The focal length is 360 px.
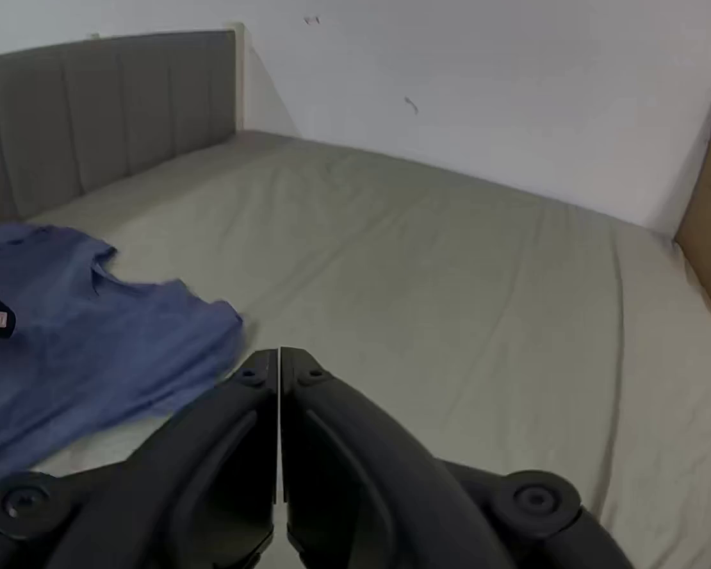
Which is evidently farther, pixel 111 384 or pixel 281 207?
pixel 281 207

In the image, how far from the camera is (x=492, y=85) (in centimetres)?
85.6

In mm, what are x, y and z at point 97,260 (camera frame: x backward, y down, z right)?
(-487, -22, -413)

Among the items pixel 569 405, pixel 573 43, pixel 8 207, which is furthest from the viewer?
pixel 573 43

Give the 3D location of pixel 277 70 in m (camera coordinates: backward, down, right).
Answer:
(-1.025, -0.698, -0.236)

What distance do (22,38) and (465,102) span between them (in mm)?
2881

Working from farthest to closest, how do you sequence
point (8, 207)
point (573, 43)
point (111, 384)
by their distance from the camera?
point (573, 43), point (8, 207), point (111, 384)

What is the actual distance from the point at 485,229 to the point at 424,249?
181 mm

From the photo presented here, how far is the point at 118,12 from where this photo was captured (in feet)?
3.44

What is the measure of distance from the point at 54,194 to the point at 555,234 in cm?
113.0

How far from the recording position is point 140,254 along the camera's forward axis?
1.721 ft

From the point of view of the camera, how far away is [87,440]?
28.0 centimetres

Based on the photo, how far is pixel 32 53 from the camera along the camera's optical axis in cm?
39.9

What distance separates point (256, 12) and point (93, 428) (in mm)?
1219

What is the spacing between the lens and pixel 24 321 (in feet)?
1.17

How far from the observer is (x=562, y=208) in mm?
900

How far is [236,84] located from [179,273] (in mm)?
856

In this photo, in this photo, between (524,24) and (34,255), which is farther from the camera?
(524,24)

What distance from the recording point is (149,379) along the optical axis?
358mm

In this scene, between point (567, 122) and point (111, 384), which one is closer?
point (111, 384)

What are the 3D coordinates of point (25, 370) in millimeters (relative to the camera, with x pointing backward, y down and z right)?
(-304, 129, -373)

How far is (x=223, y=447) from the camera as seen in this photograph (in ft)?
0.23

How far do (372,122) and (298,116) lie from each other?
0.850 feet
